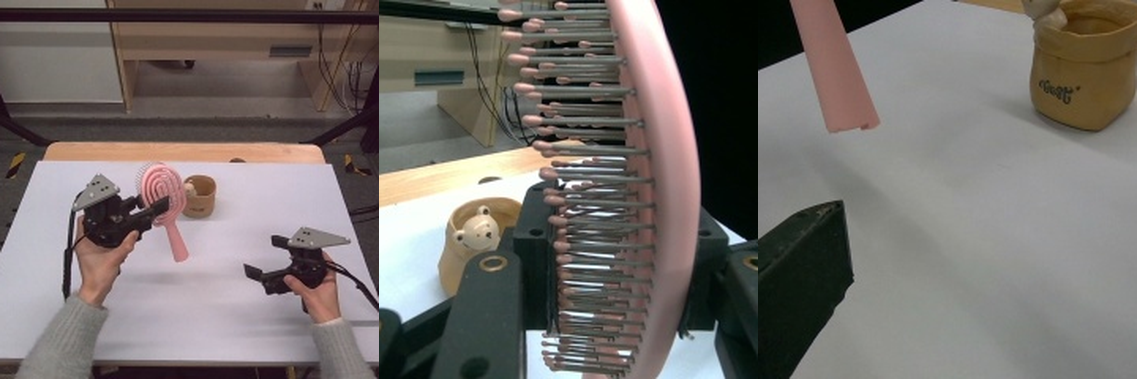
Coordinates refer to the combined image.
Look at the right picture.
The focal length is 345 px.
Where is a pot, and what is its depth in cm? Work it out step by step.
Pixel: (1085, 71)
Edges: (1031, 65), (1136, 65)
Size in pixels = 1136 - 1031 = 105 px
Real size ~ 7.6 cm
Depth = focal length * real size / size in pixels = 345 * 7.6 / 105 = 25.0 cm
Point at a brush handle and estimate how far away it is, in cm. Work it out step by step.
Pixel: (836, 71)
Edges: (811, 71), (854, 56)
Size in pixels = sqrt((854 - 811)**2 + (71 - 56)**2) = 46 px
Real size ~ 2.4 cm
Depth = focal length * real size / size in pixels = 345 * 2.4 / 46 = 18.0 cm
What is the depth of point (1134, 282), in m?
0.177
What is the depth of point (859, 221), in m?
0.242
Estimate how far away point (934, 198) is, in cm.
24.7
